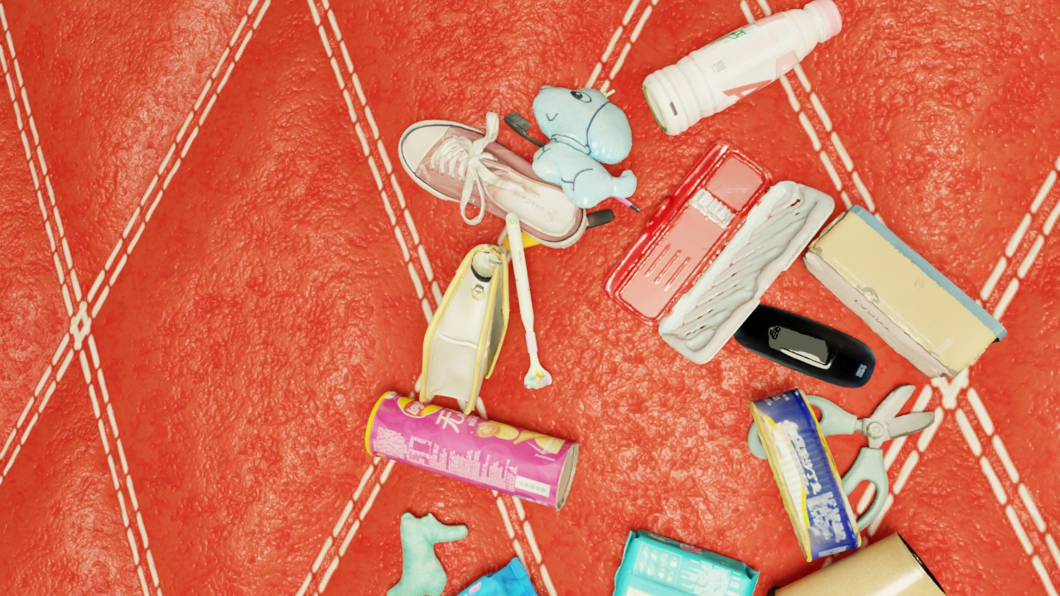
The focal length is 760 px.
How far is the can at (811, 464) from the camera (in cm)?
68.4
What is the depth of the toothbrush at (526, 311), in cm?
77.2
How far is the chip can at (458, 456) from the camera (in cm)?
78.4
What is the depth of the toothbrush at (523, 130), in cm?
82.5
